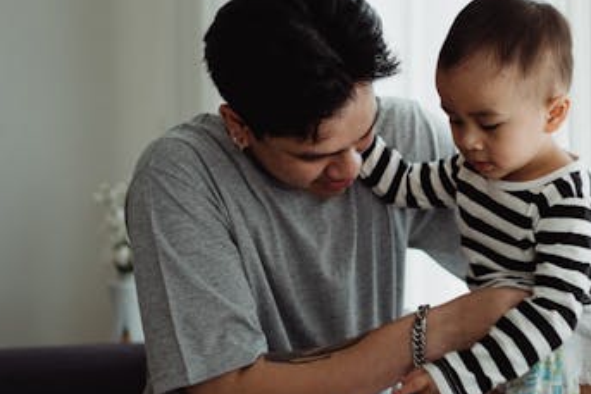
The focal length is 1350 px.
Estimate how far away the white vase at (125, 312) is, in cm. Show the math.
Endpoints: (121, 274), (130, 343)
Physical span ≈ 21.0 cm
Apparent span = √((130 − 121)² + (343 − 274)²) = 70 px
Depth = focal length × physical span / apparent span = 1350 × 21.0 / 70 = 405.0 cm
